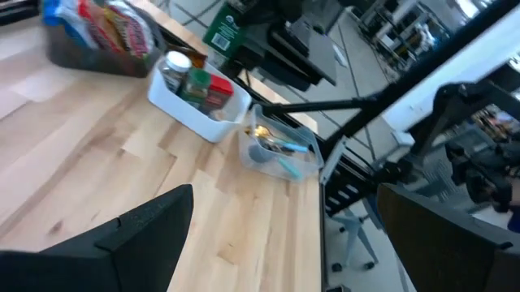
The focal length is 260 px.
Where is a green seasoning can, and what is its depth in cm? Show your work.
Pixel: (193, 94)
Edge pixels: (190, 104), (203, 70)
Span in the image = sqrt((203 - 190)**2 + (104 - 70)**2) = 36 px
Real span ~ 7.2 cm
Distance = focal length * real span / span in the image = 260 * 7.2 / 36 = 52.0 cm
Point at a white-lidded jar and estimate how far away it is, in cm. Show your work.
Pixel: (175, 63)
Edge pixels: (165, 82), (182, 54)
Span in the image = sqrt((182 - 165)**2 + (82 - 54)**2) = 33 px
Real span ~ 6.4 cm
Distance = focal length * real span / span in the image = 260 * 6.4 / 33 = 50.4 cm
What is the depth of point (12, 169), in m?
0.334
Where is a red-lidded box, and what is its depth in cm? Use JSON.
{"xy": [221, 88], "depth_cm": 56.5}
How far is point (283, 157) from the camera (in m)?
0.573
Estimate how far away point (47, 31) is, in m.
0.416
